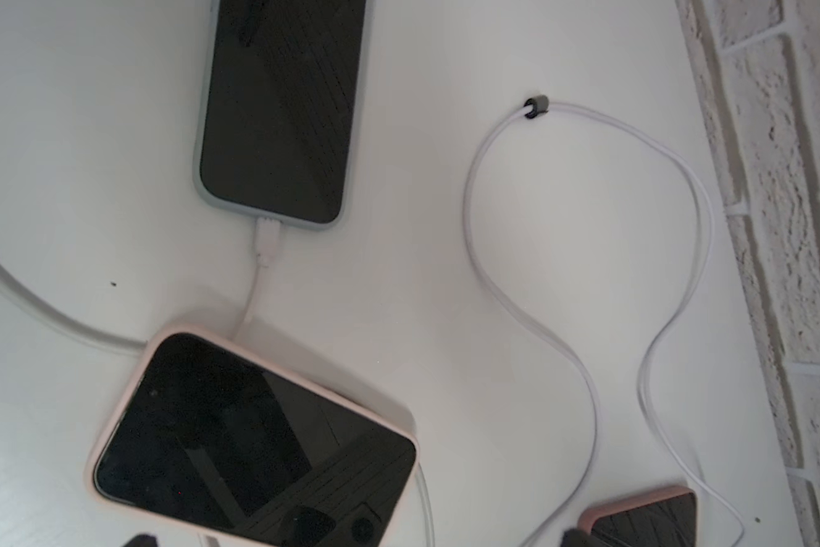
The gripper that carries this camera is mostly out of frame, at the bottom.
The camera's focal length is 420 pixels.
1. In order to align with the pink-cased phone at (x=168, y=330), should the arm translate left or right?
Left, I think.
2. Distance from the jaw tips to the pink-cased phone at (x=168, y=330) along the approach axis?
About 9.2 cm along the axis.
